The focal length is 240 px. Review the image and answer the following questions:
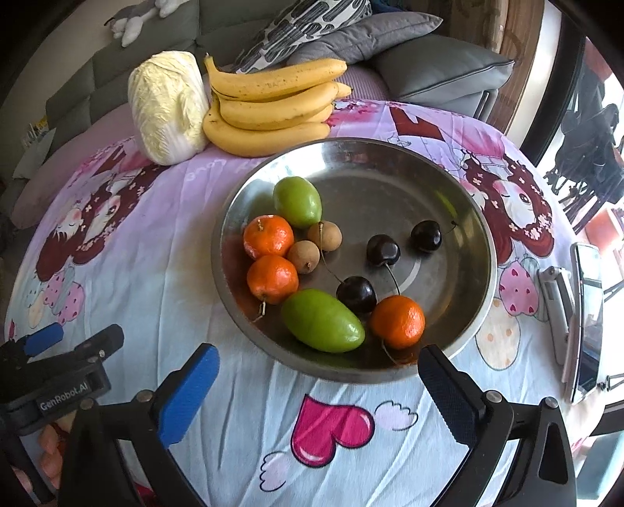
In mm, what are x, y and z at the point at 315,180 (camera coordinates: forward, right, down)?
(240, -1, -100)

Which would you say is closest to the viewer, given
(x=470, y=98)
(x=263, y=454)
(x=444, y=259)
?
(x=263, y=454)

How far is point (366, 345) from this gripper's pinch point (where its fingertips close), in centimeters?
4.7

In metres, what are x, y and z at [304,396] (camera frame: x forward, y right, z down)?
(0.145, -0.008, 0.081)

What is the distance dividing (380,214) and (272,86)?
0.206 meters

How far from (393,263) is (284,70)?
26.5 centimetres

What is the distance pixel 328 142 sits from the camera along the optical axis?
227 millimetres

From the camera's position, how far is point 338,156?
236 millimetres

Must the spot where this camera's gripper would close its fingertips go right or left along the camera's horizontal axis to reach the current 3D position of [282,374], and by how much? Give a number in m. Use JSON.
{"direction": "left", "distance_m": 0.024}

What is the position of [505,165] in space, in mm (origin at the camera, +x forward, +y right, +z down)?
(261, 298, -173)

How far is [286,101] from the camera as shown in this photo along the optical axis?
0.238 metres

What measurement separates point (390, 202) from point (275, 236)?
5.00 inches

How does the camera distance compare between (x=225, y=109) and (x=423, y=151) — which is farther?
(x=423, y=151)

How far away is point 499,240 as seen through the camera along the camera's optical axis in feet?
0.650

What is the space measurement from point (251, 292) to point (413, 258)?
138mm

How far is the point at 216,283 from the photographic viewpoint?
159 mm

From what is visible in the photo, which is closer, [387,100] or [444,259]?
[444,259]

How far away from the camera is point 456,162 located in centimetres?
26.4

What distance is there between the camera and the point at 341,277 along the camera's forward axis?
0.628 feet

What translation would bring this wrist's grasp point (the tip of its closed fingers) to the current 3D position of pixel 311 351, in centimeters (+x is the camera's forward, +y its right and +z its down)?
(2.2, -0.4, 1.4)

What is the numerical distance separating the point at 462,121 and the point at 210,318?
1.696 feet

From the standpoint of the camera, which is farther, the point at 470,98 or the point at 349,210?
the point at 470,98

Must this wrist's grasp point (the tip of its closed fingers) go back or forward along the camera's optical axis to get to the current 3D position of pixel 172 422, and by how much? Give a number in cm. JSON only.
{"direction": "back", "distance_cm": 7.2}

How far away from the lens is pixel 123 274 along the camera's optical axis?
199 millimetres

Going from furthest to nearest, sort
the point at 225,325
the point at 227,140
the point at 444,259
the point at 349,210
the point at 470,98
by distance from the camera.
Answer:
the point at 470,98 > the point at 227,140 > the point at 349,210 > the point at 444,259 > the point at 225,325

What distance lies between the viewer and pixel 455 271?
7.28 inches

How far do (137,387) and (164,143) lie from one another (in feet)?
0.934
